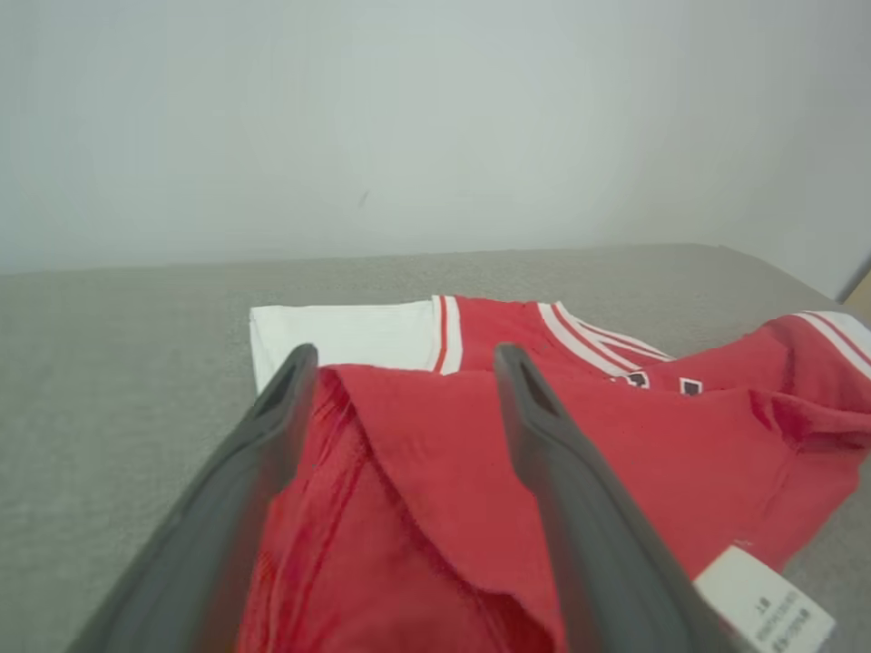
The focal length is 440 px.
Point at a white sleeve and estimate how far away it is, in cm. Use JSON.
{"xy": [385, 336], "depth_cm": 27.3}
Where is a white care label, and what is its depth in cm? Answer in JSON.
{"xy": [780, 619], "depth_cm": 12.6}
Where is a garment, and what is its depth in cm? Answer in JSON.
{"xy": [736, 429], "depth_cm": 22.3}
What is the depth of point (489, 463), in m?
0.18
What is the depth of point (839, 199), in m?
0.80
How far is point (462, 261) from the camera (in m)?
0.40
